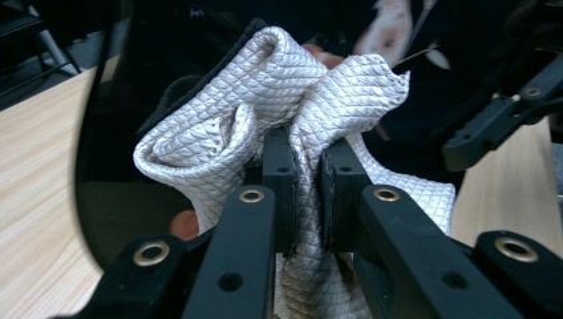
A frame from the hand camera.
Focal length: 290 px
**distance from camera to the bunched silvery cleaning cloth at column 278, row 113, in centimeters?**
10.5 centimeters, roughly.

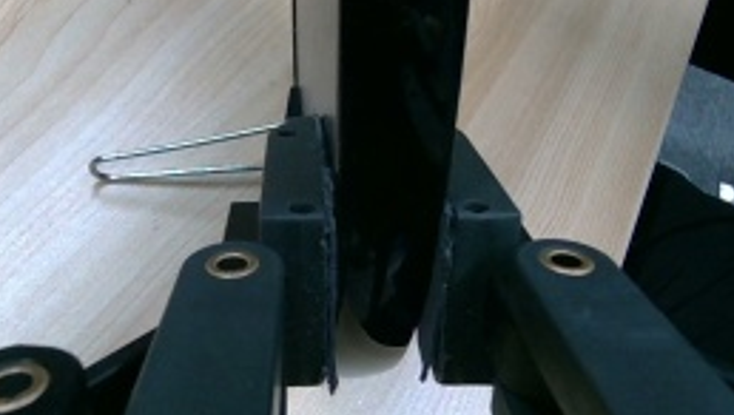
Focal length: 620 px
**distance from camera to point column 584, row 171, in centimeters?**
27.9 centimeters, roughly.

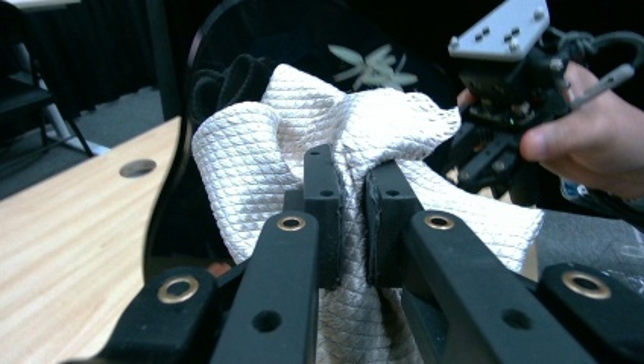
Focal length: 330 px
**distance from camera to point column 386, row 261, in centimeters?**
8.4 centimeters, roughly.

